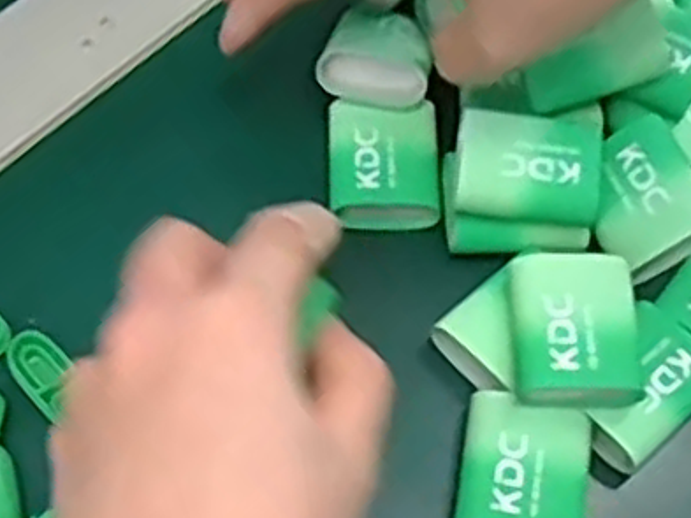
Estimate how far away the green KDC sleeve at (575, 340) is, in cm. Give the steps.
Opposite edges: (581, 253), (581, 408)
Actual span: about 4.4 cm
Span in the image = 408 - 253 = 155 px
Focal length: about 1070 px
Depth = focal length * actual span / span in the image = 1070 * 4.4 / 155 = 30.4 cm
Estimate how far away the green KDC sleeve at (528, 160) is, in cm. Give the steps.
Opposite edges: (456, 169), (602, 169)
Actual span: about 4.5 cm
Span in the image = 602 - 456 = 146 px
Depth = focal length * actual span / span in the image = 1070 * 4.5 / 146 = 33.0 cm
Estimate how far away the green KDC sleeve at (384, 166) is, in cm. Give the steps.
Opposite edges: (384, 108), (384, 232)
Actual span: about 4.0 cm
Span in the image = 232 - 108 = 124 px
Depth = focal length * actual span / span in the image = 1070 * 4.0 / 124 = 34.5 cm
